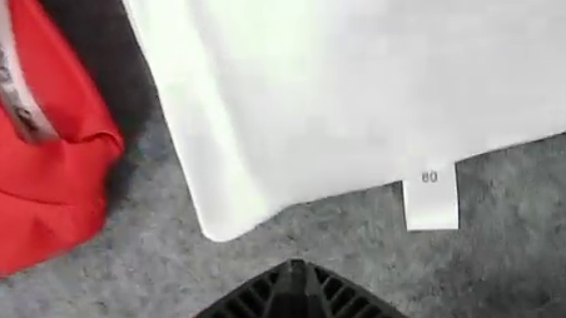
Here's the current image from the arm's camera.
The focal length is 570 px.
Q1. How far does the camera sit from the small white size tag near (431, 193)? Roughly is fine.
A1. 18cm

